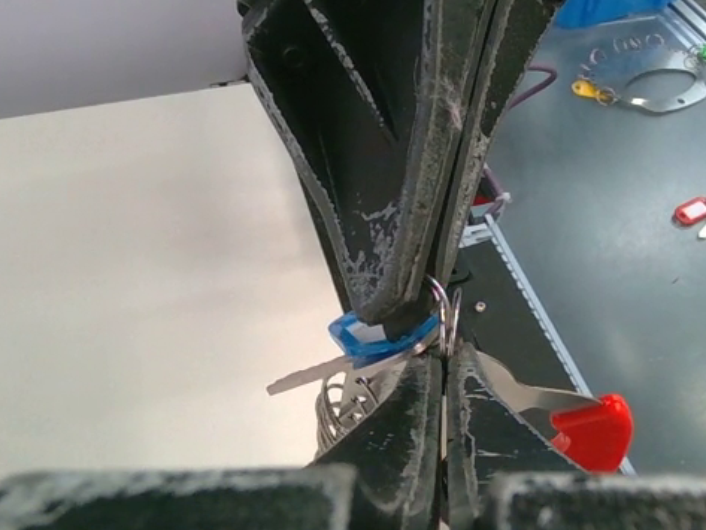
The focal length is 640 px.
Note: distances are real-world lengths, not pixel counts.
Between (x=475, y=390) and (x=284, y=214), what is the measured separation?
1.731ft

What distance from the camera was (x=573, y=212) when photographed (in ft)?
1.990

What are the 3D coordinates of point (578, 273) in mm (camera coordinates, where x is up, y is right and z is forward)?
(-8, 205, 558)

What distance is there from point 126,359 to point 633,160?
0.523 m

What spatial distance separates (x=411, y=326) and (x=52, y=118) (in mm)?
687

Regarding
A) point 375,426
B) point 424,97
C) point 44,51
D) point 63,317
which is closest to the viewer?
point 375,426

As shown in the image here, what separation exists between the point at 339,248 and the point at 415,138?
3.0cm

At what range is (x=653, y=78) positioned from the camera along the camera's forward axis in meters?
0.745

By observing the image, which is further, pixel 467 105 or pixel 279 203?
pixel 279 203

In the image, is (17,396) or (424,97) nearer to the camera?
(424,97)

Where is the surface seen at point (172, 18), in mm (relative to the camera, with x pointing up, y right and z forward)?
(273, -195, 753)

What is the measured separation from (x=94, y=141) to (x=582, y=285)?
504 millimetres

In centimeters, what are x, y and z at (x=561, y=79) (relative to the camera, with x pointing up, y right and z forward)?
(22.2, 25.1, 74.3)

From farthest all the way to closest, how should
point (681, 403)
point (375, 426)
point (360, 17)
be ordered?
point (681, 403) > point (360, 17) > point (375, 426)

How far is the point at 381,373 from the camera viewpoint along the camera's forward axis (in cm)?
15.1

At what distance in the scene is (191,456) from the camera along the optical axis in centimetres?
47.6

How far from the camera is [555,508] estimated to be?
0.031m

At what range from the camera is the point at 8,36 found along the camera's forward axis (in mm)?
726

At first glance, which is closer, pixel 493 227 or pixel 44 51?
pixel 493 227

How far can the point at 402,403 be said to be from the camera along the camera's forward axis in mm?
104

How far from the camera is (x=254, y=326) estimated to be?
1.787ft

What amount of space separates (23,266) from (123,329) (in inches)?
4.59

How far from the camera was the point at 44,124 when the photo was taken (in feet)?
2.344
